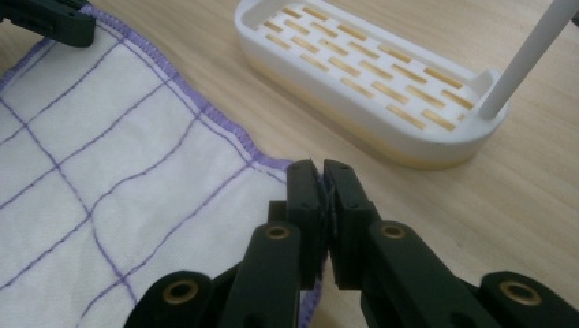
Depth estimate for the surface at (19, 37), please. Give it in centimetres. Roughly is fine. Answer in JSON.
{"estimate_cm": 24}
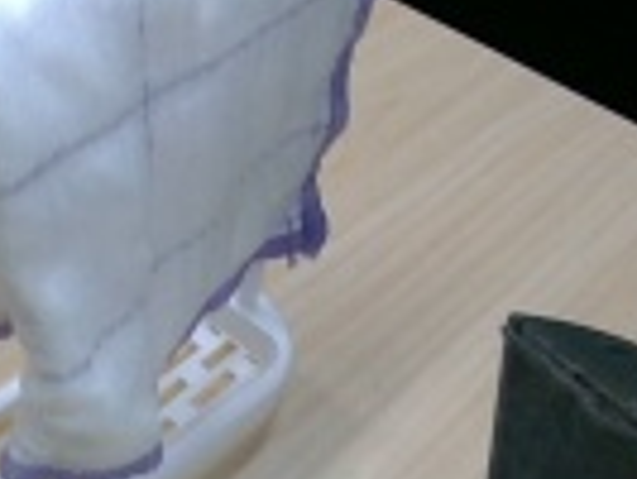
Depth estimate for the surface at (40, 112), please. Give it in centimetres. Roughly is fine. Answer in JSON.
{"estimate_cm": 18}
